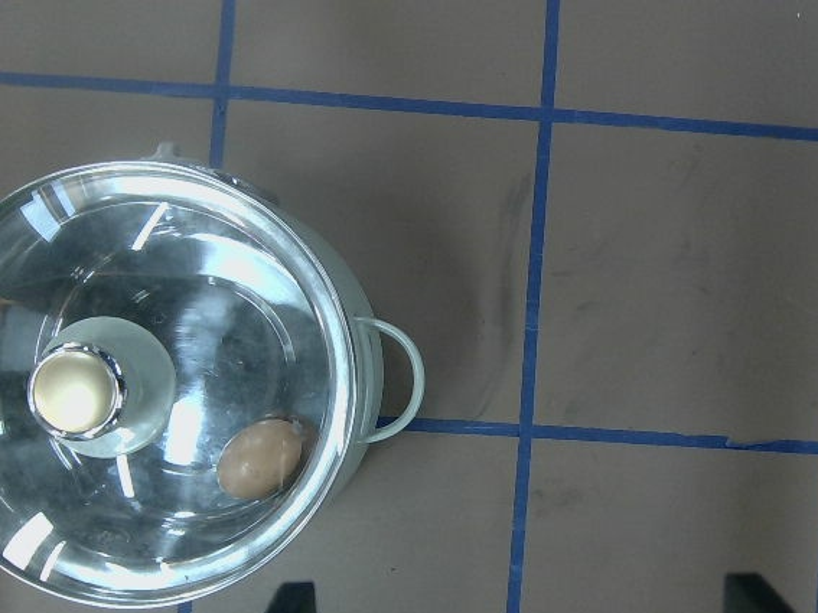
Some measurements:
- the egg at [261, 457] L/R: Left
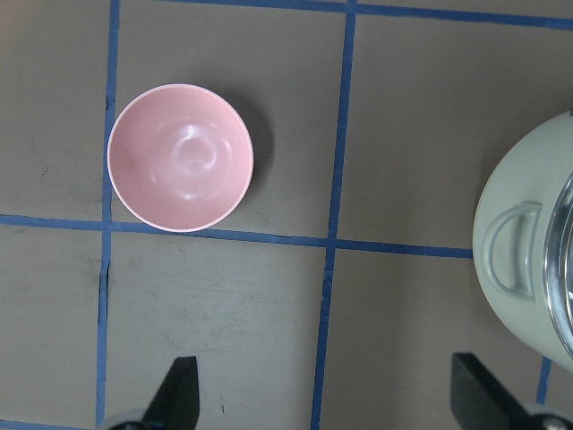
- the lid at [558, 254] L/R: Right
